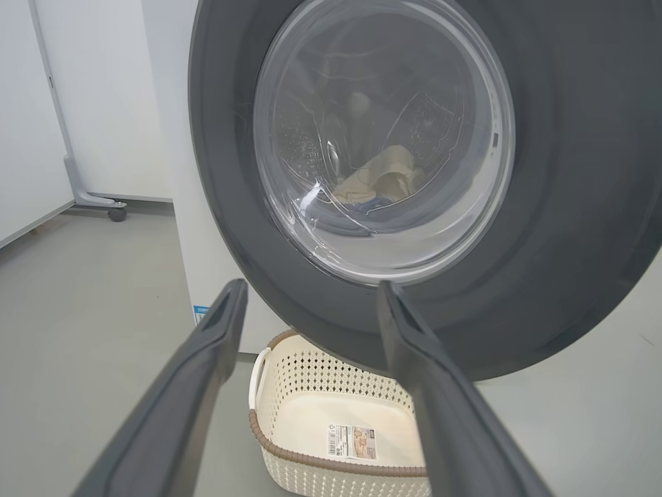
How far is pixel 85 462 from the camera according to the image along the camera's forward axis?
0.493 metres

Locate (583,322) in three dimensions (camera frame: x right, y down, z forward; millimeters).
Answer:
(178, 52, 246)

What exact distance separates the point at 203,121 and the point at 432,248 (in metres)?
0.367

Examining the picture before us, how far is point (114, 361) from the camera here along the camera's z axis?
0.672 m

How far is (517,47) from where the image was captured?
358 millimetres

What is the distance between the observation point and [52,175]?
105.5 centimetres

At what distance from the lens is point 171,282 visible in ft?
2.986

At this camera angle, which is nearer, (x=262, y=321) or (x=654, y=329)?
(x=262, y=321)

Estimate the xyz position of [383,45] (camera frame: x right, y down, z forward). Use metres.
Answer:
(0.067, -0.258, 0.426)

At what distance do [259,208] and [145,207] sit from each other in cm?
102.5

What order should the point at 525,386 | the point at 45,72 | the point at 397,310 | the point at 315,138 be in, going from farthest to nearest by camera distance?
the point at 45,72 → the point at 525,386 → the point at 315,138 → the point at 397,310

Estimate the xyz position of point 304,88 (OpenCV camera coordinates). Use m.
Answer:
(-0.036, -0.217, 0.452)

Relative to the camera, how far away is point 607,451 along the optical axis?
1.898ft

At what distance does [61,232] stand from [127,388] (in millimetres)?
820

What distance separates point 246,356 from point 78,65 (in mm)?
1025

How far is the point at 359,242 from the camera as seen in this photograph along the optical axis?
536mm

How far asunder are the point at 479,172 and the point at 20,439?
2.767ft

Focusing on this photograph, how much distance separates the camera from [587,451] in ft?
1.900

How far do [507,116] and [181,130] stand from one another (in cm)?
42.0

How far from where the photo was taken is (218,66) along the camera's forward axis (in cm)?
39.0

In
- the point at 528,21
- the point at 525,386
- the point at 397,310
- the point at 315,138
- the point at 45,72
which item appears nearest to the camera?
the point at 397,310

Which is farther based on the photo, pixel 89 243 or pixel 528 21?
pixel 89 243
